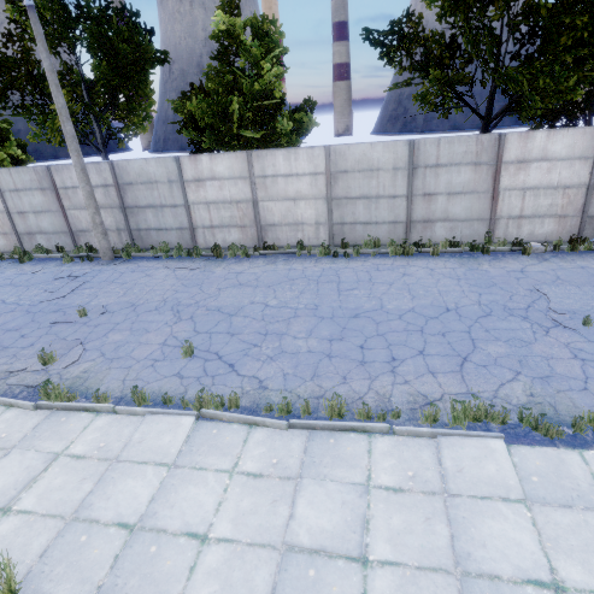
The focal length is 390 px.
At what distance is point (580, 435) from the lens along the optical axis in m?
5.79

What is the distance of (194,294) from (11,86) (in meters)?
12.3

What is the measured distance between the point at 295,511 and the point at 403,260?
32.3 ft

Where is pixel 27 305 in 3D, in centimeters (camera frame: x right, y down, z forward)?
(-858, 28, 1238)

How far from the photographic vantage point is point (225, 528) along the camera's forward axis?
494 cm

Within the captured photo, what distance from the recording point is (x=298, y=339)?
908 cm

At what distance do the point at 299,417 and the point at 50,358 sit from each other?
6.08 m

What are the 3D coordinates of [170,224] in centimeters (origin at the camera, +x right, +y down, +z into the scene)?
(-529, -301, 1625)

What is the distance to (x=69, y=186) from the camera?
645 inches

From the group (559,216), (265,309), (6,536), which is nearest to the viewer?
(6,536)

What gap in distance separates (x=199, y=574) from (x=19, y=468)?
12.2 ft

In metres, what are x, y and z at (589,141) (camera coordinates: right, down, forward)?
(9.34, -4.95, 12.24)

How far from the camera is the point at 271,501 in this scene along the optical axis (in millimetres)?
5230

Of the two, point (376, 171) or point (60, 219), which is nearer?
point (376, 171)

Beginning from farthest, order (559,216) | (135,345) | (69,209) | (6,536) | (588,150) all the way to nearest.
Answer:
(69,209), (559,216), (588,150), (135,345), (6,536)

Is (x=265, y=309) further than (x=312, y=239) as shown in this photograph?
No

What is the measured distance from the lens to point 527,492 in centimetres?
502

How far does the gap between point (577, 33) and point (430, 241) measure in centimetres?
855

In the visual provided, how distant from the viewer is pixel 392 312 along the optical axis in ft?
32.4

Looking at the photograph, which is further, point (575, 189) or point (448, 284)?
point (575, 189)

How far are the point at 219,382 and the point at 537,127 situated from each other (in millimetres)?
19767

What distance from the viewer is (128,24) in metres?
18.4

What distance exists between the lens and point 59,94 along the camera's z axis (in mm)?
13505
